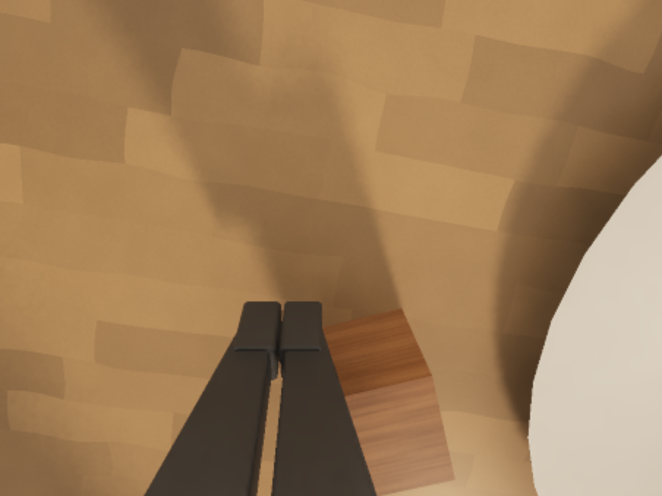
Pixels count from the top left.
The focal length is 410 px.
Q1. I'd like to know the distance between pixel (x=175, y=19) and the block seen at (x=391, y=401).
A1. Close to 11.0 cm.

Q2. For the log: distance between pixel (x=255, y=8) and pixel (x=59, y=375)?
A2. Straight line: 13.0 cm.

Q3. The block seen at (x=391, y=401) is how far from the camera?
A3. The camera is 9.8 cm from the block seen at (x=391, y=401).

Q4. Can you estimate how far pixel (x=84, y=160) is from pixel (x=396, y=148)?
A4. Best guess: 8.8 cm.

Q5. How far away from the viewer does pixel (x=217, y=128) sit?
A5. Maybe 11.3 cm.

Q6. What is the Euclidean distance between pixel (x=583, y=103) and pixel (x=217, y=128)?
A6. The distance is about 10.0 cm.

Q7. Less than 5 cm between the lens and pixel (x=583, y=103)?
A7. No.

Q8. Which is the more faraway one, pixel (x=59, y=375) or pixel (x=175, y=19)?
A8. The farther one is pixel (x=59, y=375).

